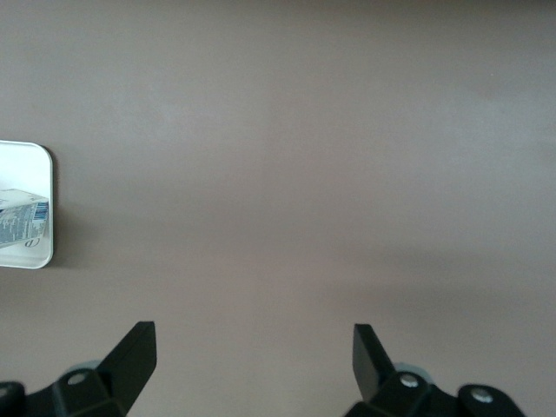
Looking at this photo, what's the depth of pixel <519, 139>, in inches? Approx. 21.4 inches
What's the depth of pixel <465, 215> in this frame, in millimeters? Approx. 563 millimeters
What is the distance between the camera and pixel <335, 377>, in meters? Approx. 0.608 meters
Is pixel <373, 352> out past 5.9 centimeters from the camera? Yes
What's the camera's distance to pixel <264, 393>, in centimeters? Approx. 61.7 centimeters
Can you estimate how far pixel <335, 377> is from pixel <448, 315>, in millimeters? Approx. 229 millimeters
